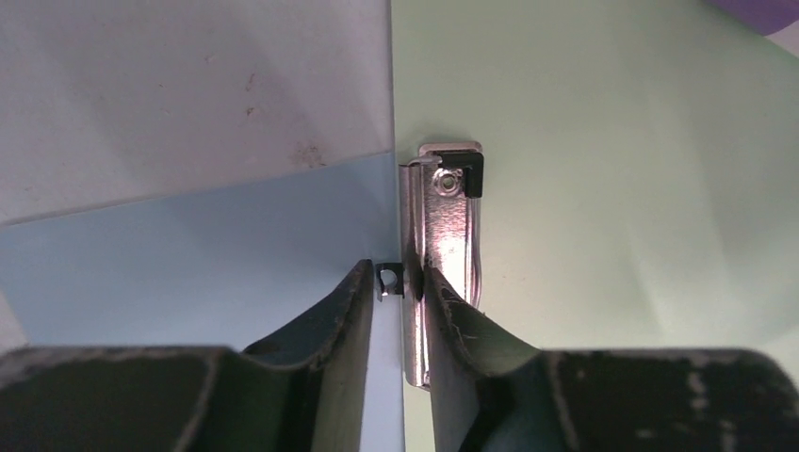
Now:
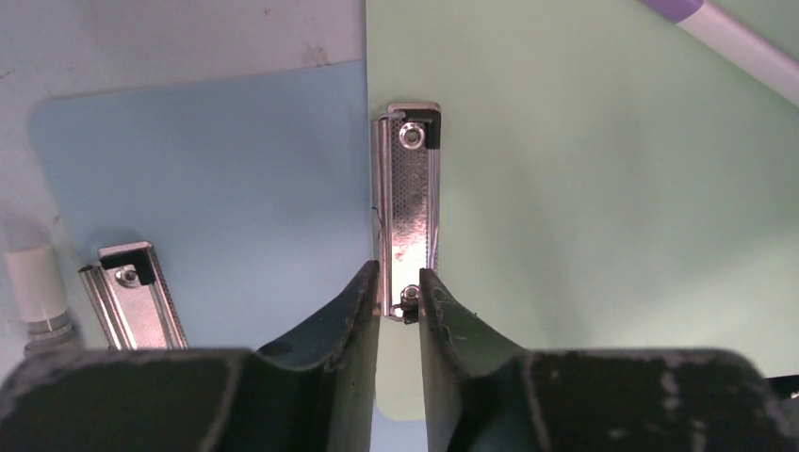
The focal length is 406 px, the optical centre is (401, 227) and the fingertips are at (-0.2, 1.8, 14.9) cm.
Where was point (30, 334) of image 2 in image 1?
out of view
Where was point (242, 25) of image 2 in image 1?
[221, 129]
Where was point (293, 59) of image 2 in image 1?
[283, 161]
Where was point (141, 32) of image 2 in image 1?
[107, 144]
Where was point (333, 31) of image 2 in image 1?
[328, 127]
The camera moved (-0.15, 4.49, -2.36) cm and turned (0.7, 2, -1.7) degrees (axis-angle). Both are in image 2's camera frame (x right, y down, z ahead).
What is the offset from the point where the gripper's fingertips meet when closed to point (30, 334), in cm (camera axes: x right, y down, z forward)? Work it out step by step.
Same point in image 1: out of view, so can't triangulate
Depth ≈ 16.5 cm
Right of the camera = (x - centre x) × depth / focal length = (30 - 401) × 16.5 / 406 = -15.1 cm
Down from the camera = (y - centre y) × depth / focal length = (334 - 227) × 16.5 / 406 = 4.3 cm
From the fingertips = (right, down, depth) - fingertips = (-15.1, 4.3, 16.5) - (-0.2, 1.8, 14.9) = (-14.9, 2.5, 1.6) cm
Between the fingers? no
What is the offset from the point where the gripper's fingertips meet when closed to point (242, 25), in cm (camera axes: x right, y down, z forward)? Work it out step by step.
Same point in image 1: (221, 129)
Lens distortion: small
With the camera's turn undone = (221, 129) rotated by (-0.7, -2, 1.7) degrees = (207, 127)
Parallax in y = 127 - 25 = 102 px
Pixels from centre = 127 - 227 = -100 px
Depth = (focal length × move down - pixels from centre × move ahead) / parallax = (406 × 4.49 - (-100) × (-2.36)) / 102 = (1822.94 - 236) / 102 = 1586.94 / 102 = 15.6 cm
Right of the camera = (x - centre x) × depth / focal length = (242 - 401) × 15.6 / 406 = -6.1 cm
Down from the camera = (y - centre y) × depth / focal length = (25 - 227) × 15.6 / 406 = -7.8 cm
From the fingertips = (right, down, depth) - fingertips = (-6.1, -7.8, 15.6) - (-0.2, 1.8, 14.9) = (-5.9, -9.6, 0.7) cm
Between the fingers? no
